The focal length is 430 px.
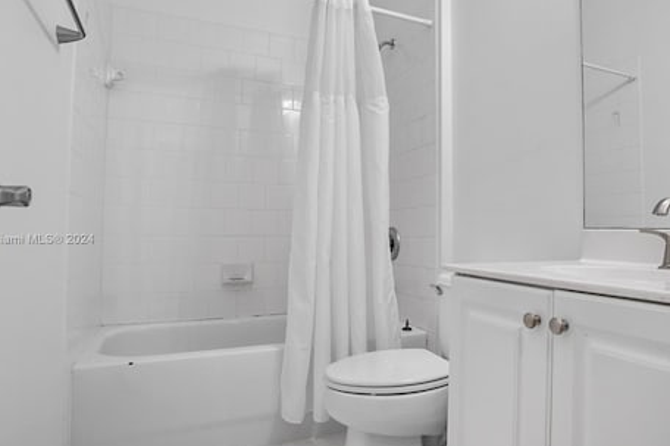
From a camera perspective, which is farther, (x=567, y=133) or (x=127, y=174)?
(x=127, y=174)

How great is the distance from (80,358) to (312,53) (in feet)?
4.84

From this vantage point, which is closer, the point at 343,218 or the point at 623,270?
the point at 623,270

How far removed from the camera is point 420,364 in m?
1.45

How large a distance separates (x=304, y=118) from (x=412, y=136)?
59cm

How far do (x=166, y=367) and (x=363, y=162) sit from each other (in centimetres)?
113

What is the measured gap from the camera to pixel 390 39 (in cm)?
237

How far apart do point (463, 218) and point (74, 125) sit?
146 centimetres

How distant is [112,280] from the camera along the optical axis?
2221 millimetres

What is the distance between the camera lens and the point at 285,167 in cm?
252

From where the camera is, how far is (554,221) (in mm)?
1388

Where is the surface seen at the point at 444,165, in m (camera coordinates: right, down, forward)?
(0.48, -0.25, 1.82)

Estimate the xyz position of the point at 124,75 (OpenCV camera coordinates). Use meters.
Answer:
(-1.04, -0.73, 2.28)

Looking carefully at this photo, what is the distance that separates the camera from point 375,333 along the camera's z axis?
5.96 ft

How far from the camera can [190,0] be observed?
2.42 m

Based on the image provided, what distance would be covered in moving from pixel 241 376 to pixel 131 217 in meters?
1.06

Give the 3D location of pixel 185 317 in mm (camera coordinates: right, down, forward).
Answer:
(-771, 498, 2316)

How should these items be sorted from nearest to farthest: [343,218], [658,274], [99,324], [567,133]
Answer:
1. [658,274]
2. [567,133]
3. [343,218]
4. [99,324]

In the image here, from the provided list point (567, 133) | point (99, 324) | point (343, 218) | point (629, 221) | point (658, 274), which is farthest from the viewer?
point (99, 324)

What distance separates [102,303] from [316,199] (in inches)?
49.4

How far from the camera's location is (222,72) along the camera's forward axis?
244 cm

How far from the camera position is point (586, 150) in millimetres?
1307

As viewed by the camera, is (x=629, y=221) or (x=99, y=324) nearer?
(x=629, y=221)
